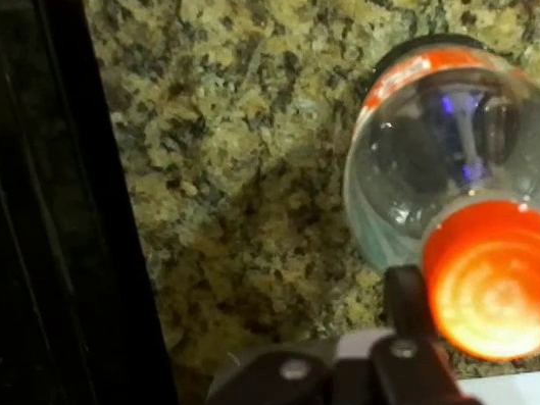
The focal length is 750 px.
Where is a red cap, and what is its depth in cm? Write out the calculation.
Pixel: (499, 268)
Edges: (485, 201), (517, 357)
Apparent span = sqrt((517 - 485)^2 + (357 - 201)^2) = 159 px
Actual span ≈ 3.4 cm
Distance from the camera = focal length * actual span / apparent span = 750 * 3.4 / 159 = 16.0 cm
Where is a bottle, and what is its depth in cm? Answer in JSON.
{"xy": [467, 174], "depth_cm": 19.1}
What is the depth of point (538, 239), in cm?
15.5
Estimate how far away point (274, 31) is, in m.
0.344
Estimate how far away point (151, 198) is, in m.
0.373
